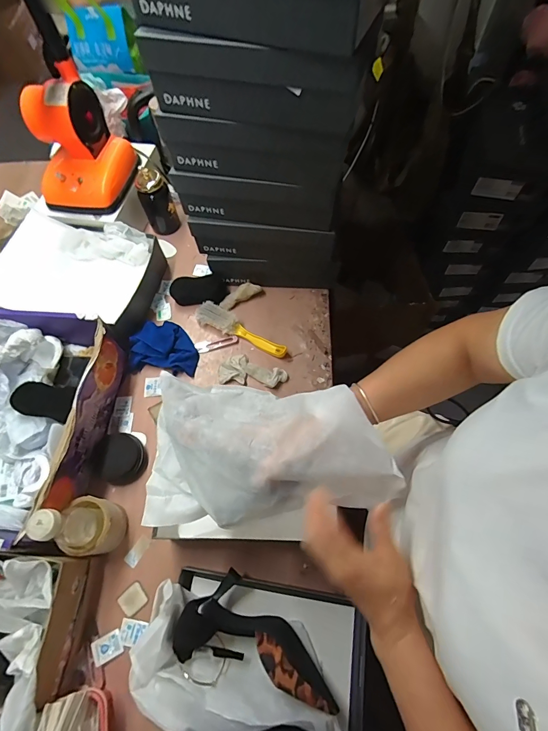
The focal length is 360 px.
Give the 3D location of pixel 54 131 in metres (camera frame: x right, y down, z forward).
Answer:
(-0.470, -0.501, 0.766)

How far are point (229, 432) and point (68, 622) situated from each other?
43.2cm

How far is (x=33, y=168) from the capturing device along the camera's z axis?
1.13 metres

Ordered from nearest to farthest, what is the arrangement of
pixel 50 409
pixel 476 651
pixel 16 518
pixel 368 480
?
pixel 476 651 → pixel 368 480 → pixel 16 518 → pixel 50 409

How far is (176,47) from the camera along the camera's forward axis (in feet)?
1.53

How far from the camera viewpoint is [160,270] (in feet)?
2.89

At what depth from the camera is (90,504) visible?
60.2cm

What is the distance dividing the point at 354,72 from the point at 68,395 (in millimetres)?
688

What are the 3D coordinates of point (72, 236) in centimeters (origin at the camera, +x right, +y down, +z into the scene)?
(-47.1, -30.1, 83.7)

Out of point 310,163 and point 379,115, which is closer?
point 310,163

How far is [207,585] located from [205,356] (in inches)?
17.36

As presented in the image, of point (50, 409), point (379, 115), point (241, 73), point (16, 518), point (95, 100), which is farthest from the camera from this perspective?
point (379, 115)

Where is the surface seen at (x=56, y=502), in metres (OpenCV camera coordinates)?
(-0.378, 0.238, 0.621)

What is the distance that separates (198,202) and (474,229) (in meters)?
0.76

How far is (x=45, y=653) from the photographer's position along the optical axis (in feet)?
1.71

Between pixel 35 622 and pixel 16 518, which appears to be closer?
pixel 35 622

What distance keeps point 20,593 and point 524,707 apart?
2.063 ft

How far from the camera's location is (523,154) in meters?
0.92

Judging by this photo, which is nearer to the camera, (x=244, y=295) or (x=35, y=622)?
(x=35, y=622)

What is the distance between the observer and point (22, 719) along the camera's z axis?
46.1 cm

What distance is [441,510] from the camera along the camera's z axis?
1.052 feet

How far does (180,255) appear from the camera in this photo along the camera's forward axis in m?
0.94

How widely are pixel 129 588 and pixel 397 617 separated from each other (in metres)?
0.47
